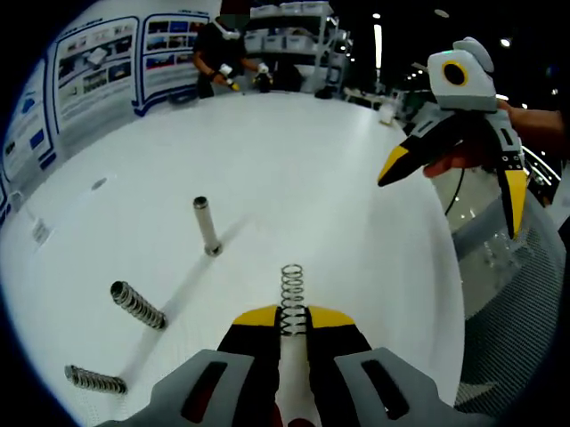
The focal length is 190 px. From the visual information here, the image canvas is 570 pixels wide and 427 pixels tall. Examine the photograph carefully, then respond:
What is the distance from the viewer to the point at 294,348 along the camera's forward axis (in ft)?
0.35

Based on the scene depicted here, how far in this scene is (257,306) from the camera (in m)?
0.13

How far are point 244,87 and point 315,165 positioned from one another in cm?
140.8

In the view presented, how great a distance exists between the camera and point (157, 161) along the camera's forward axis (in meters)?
0.28

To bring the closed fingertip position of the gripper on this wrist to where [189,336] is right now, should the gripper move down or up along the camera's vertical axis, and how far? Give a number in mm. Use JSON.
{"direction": "down", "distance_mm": 26}

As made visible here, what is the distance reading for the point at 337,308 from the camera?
133 mm

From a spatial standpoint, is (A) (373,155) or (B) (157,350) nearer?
(B) (157,350)

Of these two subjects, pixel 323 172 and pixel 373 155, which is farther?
pixel 373 155

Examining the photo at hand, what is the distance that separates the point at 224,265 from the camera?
0.497 feet

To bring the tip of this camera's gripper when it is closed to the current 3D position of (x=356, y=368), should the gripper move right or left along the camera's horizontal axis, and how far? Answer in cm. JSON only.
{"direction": "right", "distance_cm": 2.0}

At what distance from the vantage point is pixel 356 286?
0.15 m

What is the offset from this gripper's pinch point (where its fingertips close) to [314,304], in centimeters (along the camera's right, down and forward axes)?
(1.7, 0.8, 1.9)

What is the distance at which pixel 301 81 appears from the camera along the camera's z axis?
179.3cm

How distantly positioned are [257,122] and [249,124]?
3.0 centimetres

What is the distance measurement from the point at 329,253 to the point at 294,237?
0.122ft

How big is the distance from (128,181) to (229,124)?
1.001 ft

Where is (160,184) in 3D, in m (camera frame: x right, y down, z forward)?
(-0.185, -0.049, 0.227)

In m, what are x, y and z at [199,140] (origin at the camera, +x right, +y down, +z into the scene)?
(-0.192, -0.170, 0.355)

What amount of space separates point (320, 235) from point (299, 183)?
94mm

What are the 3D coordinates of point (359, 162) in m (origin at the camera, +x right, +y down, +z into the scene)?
(0.138, -0.109, 0.338)

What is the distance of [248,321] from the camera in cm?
8.1

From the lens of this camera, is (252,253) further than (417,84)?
No

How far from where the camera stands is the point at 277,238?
0.590ft

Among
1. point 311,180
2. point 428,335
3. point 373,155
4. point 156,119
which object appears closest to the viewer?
point 428,335

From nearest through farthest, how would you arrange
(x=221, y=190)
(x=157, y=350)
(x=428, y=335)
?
(x=157, y=350) → (x=428, y=335) → (x=221, y=190)

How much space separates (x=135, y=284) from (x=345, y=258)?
0.20m

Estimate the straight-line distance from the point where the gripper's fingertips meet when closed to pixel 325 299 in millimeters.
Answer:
35
